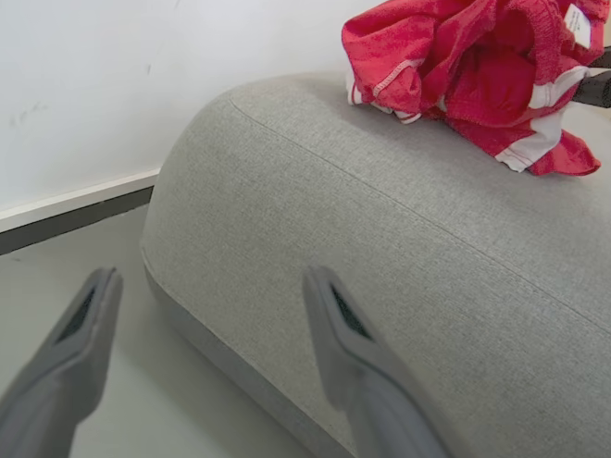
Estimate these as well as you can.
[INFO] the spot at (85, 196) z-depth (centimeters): 66.2
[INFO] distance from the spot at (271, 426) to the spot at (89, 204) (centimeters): 43.3
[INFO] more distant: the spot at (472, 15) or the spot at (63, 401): spot at (472, 15)
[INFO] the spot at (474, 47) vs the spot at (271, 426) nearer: spot at (474, 47)
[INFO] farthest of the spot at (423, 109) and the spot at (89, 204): spot at (89, 204)
